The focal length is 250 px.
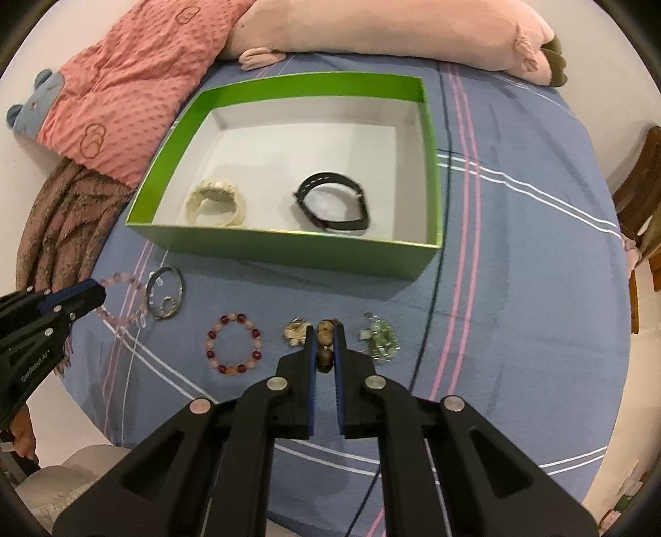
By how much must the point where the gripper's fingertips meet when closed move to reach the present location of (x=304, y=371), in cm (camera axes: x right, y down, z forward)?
(-0.9, 0.0, -4.3)

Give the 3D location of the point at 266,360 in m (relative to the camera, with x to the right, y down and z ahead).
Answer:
(-0.051, 0.076, 0.200)

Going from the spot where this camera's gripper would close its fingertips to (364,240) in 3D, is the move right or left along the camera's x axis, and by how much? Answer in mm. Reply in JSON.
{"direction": "right", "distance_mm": 21}

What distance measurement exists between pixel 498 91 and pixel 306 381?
49.6 cm

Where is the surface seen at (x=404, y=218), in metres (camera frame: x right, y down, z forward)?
(0.070, -0.046, 0.219)

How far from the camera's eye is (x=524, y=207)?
210 millimetres

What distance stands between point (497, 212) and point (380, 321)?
167 mm

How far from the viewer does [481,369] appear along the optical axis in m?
0.173

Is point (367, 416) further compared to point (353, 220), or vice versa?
point (353, 220)

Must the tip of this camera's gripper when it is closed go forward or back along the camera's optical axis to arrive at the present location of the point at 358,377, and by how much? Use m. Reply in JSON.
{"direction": "back", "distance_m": 0.046}

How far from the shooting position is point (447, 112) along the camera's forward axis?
26.3 cm

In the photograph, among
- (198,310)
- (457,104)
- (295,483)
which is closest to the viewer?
(295,483)

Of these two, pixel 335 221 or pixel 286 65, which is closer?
pixel 335 221

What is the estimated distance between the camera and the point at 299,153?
0.860ft

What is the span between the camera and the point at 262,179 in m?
0.257

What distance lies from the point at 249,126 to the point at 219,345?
273 mm

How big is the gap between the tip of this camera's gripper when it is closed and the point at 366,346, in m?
0.075

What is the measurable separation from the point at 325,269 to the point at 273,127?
0.672 feet

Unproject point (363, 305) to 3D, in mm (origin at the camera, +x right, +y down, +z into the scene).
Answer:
(30, 29, 204)

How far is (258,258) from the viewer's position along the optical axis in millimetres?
217

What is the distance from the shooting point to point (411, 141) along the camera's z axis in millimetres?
245

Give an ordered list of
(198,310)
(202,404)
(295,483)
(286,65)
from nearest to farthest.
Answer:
(202,404) → (295,483) → (198,310) → (286,65)

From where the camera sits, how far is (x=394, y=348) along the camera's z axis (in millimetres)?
187

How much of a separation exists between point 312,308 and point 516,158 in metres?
0.305

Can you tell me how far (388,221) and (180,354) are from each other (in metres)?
0.238

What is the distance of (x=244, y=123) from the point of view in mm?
288

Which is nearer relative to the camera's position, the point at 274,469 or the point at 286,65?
the point at 274,469
